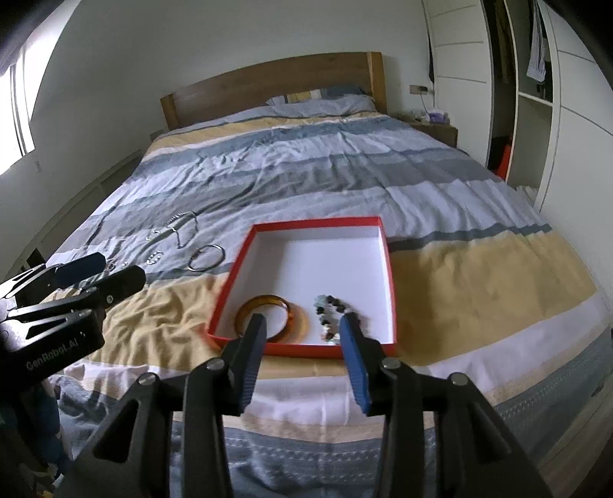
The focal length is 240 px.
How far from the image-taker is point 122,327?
0.28 meters

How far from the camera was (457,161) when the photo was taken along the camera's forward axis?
1.760 ft

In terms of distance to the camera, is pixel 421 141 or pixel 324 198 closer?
pixel 324 198

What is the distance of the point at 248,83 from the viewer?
1.42 meters

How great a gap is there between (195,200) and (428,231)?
1.849ft

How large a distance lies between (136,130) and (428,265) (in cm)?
252.9

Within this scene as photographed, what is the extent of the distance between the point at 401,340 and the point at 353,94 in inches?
67.15

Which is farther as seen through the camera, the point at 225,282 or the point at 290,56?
the point at 290,56

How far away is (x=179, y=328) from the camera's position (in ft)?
0.93

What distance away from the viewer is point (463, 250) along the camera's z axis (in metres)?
0.30

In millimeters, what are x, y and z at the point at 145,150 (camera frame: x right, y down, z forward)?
(-1555, -1053, 1753)

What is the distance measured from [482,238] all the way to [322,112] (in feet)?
4.55

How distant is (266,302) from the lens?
30.2 cm

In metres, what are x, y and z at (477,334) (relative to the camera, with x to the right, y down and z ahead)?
(0.200, 0.088, 0.206)

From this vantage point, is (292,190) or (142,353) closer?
(142,353)

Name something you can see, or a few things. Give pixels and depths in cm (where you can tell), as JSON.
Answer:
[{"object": "red box", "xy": [388, 268], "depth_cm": 26.9}, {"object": "amber bangle", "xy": [286, 307]}, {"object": "large hoop bangle", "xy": [206, 257]}, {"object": "beaded bracelet", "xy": [330, 307]}]

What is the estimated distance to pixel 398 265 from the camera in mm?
309

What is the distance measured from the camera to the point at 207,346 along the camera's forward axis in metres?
0.25
